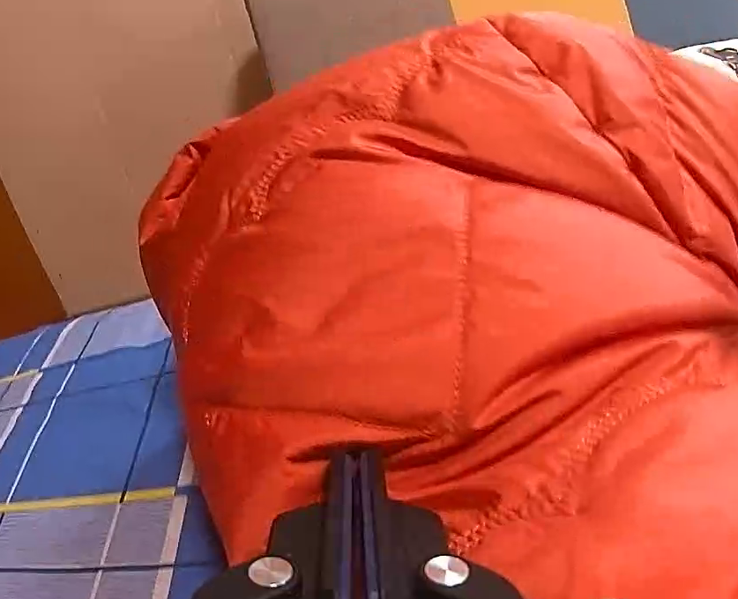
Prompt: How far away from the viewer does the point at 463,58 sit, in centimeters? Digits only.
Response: 15.1

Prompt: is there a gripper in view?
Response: yes, at the bottom

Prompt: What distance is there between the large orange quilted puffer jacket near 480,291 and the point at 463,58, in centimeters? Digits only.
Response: 7.6

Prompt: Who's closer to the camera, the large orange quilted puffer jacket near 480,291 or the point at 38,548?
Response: large orange quilted puffer jacket near 480,291

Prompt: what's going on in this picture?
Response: a black gripper is up against a puffy, stitched red-orange item lying on a checked cloth, with some flat panels behind it.

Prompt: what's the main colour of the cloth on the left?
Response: it's mostly blue.

